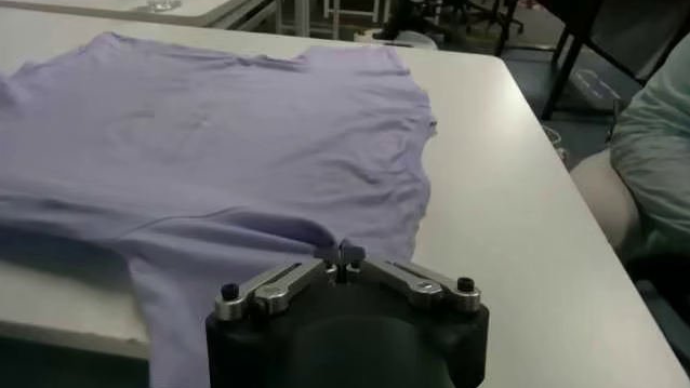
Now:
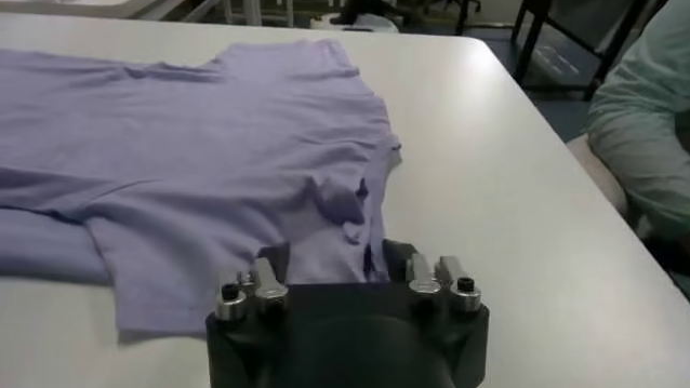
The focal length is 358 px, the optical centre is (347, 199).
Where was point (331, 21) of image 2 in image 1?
[373, 36]
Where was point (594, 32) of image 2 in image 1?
[635, 59]
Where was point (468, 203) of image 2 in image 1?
[462, 176]
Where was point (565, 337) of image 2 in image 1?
[512, 258]
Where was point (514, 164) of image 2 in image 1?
[504, 153]
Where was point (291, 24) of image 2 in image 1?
[336, 37]
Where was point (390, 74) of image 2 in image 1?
[417, 81]
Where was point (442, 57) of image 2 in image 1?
[464, 71]
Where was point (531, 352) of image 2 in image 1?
[486, 263]
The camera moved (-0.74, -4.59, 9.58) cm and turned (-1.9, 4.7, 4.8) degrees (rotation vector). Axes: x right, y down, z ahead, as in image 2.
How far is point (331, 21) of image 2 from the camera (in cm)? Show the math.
Same point in image 1: (373, 36)
Lens distortion: small
Without the rotation = (373, 36) rotated by (1.9, -4.7, -4.8) degrees = (329, 21)
Shift in x = 329 - 331 = -2 px, too small to triangulate
Depth by eye ≈ 228.9 cm
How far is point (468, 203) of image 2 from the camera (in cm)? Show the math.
Same point in image 1: (462, 176)
Lens distortion: small
Without the rotation = (462, 176) rotated by (1.9, -4.7, -4.8) degrees = (428, 157)
Shift in y = 157 - 203 = -46 px
Pixels from centre = 157 - 199 = -42 px
Depth = (focal length × move down - pixels from centre × move ahead) / shift = (358 × (-4.59) - (-42) × 9.58) / (-46) = (-1643.22 - (-402.36)) / (-46) = -1240.86 / (-46) = 27.0 cm
